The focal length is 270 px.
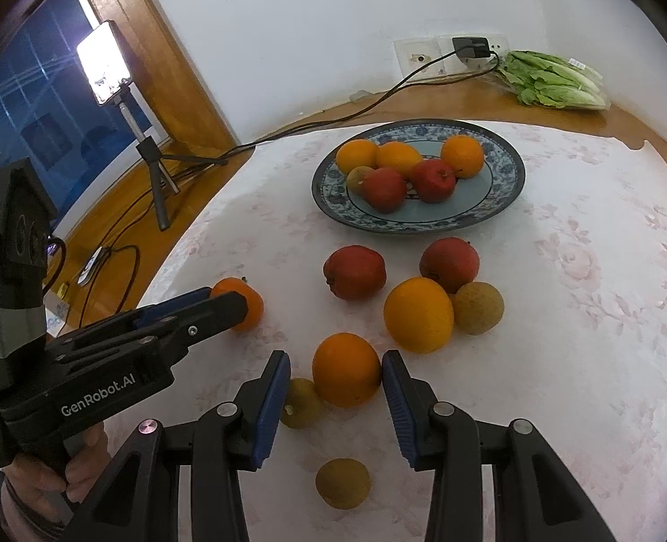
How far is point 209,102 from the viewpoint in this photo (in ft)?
1.202

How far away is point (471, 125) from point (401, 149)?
9.7cm

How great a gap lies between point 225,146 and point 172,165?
106mm

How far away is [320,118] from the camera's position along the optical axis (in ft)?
1.346

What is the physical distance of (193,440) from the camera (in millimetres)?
57

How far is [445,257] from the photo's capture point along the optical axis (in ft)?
0.424

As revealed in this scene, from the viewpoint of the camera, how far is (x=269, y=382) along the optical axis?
91 mm

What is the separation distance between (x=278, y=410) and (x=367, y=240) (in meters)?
0.129

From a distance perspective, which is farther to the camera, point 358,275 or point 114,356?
point 358,275

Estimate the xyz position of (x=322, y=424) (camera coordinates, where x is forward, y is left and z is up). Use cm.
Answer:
(12.1, 0.6, -7.6)

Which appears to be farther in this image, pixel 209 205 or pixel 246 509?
pixel 209 205

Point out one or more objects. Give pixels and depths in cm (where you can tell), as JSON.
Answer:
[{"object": "tripod", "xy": [153, 167], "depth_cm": 34.5}, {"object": "blue patterned plate", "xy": [501, 189], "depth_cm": 16.6}, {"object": "cable", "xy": [384, 97]}, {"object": "bagged lettuce", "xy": [550, 80]}]

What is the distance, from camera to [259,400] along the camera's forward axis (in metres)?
0.080

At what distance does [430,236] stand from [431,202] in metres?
0.028

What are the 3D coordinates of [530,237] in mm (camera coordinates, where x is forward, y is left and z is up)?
(144, -128, 24)

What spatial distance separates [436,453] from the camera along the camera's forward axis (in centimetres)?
5.9

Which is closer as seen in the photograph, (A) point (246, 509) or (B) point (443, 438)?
(B) point (443, 438)

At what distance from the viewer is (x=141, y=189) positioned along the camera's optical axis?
432 mm
